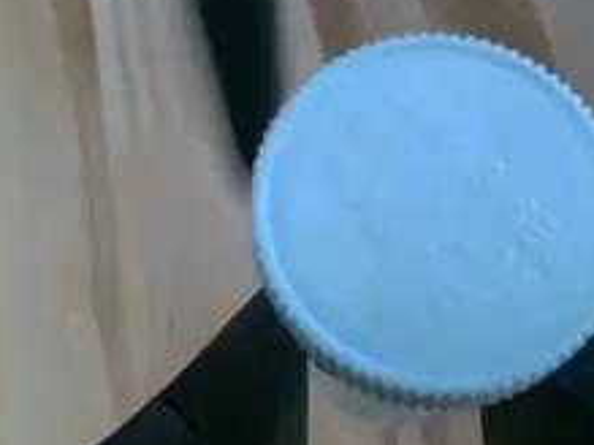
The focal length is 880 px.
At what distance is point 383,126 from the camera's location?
0.206ft

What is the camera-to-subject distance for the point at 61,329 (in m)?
0.306

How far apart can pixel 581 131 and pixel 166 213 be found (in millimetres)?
267

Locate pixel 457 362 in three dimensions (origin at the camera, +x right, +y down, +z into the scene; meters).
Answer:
(0.011, 0.009, 0.060)

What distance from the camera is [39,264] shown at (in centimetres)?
31.6

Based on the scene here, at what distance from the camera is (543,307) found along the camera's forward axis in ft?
0.198

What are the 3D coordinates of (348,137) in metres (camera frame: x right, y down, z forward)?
(0.004, -0.006, 0.063)

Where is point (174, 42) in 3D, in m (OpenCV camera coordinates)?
(-0.049, -0.073, 0.352)

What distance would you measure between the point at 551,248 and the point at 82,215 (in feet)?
0.916

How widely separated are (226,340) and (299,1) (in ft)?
0.940

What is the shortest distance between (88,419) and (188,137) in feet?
0.355

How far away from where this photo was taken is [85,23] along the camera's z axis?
0.358 meters

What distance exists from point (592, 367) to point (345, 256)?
0.033 meters

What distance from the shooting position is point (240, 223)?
0.318 meters

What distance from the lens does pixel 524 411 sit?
0.084 m

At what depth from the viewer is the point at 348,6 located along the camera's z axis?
1.162 feet

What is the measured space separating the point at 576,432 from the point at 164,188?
0.871ft

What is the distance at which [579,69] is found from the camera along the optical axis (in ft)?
1.103
